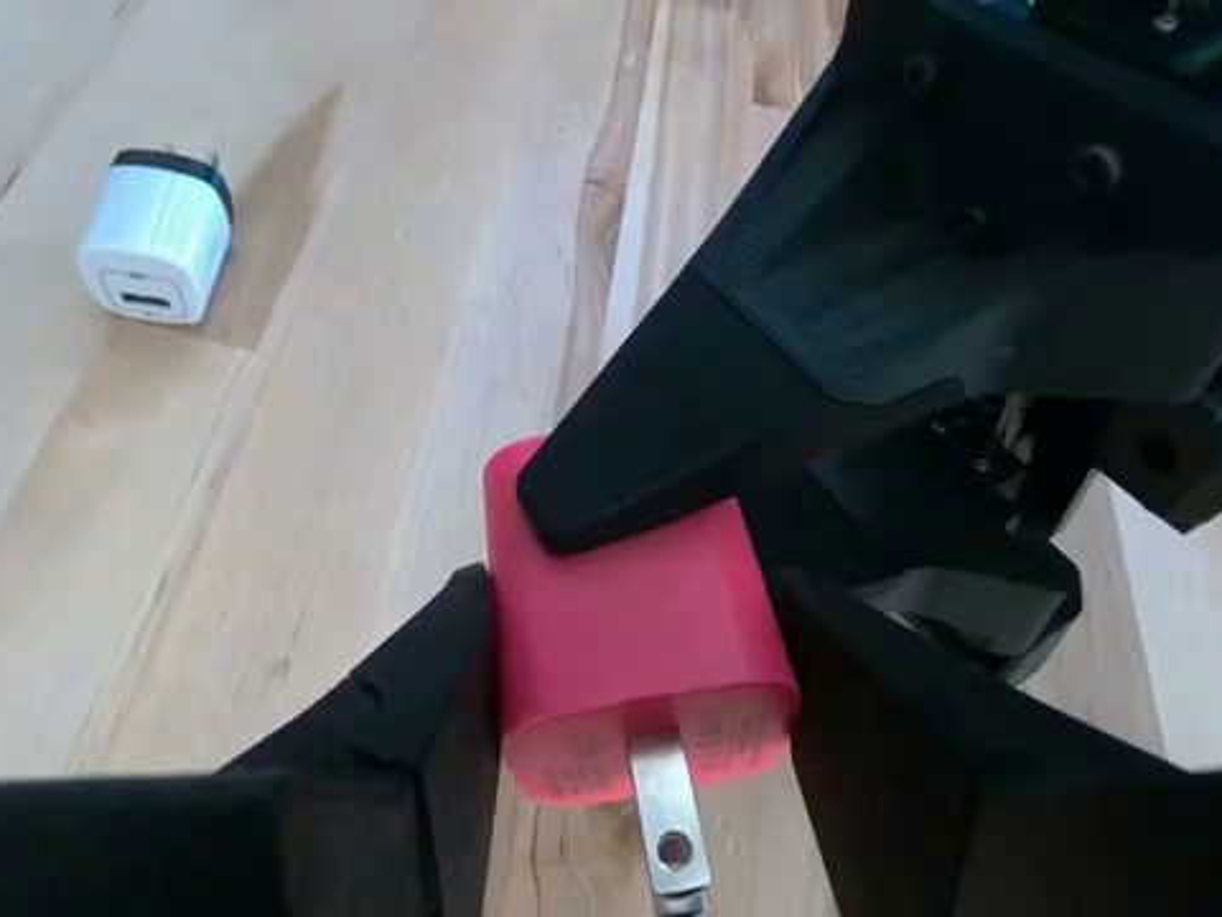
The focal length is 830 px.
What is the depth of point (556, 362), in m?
0.247
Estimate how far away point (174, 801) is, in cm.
3.5
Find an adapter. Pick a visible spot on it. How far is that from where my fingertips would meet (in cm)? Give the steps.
Where the fingertips would meet: at (654, 599), depth ≈ 10.9 cm
Adapter: at (154, 250), depth ≈ 20.2 cm
Forward = object depth - fingertip depth = 20.2 - 10.9 = 9.3 cm
Right of the fingertips ≈ -11.4 cm
Down from the fingertips ≈ -7.0 cm
Straight-line distance = √(forward² + right² + down²) = √(9.3² + (-11.4)² + (-7.0)²) = 16.3 cm
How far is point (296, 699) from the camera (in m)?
0.186
